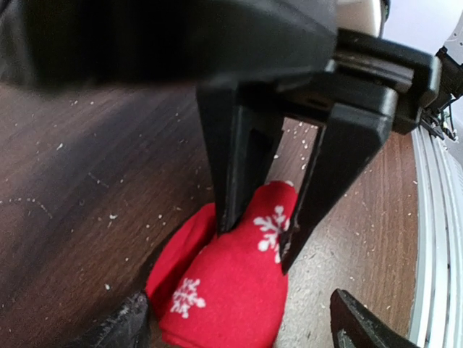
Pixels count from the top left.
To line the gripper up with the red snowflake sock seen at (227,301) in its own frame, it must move 1.5 centimeters up.
